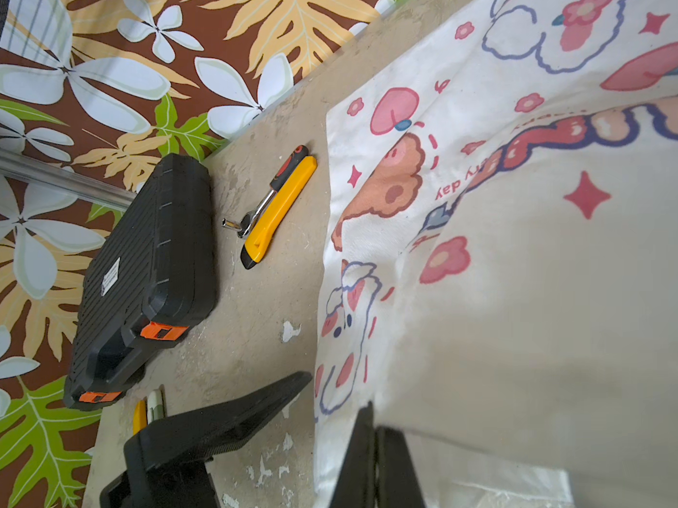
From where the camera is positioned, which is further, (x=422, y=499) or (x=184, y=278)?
(x=184, y=278)

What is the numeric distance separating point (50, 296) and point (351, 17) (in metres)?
0.762

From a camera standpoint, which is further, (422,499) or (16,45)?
(16,45)

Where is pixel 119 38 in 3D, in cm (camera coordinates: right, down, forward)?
(-29.8, -27.7, 46.9)

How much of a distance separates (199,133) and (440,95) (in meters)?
0.521

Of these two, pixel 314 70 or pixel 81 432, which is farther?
pixel 81 432

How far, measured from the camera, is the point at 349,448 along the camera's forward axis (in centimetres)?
7.7

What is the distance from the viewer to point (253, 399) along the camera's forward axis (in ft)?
0.623

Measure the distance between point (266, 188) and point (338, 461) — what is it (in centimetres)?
36.1

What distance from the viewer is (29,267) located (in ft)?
2.335

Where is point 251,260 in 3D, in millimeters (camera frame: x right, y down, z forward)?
(-107, 6, 423)

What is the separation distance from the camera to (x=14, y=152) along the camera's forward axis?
70.2cm

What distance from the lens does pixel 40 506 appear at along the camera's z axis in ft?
2.147

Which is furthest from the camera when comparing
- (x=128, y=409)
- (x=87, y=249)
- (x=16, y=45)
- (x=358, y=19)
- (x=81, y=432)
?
(x=87, y=249)

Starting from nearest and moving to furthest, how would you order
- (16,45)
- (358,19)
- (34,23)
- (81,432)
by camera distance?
(358,19) → (34,23) → (16,45) → (81,432)

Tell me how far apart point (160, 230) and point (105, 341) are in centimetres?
19.9

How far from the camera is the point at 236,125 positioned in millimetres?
618

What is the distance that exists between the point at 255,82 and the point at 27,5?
0.269 meters

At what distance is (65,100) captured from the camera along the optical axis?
0.575m

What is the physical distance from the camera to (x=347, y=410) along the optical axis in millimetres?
182

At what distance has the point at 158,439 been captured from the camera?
7.03 inches

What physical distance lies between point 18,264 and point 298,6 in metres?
0.707

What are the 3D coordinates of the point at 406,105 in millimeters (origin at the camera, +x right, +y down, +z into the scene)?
(69, -139, 315)
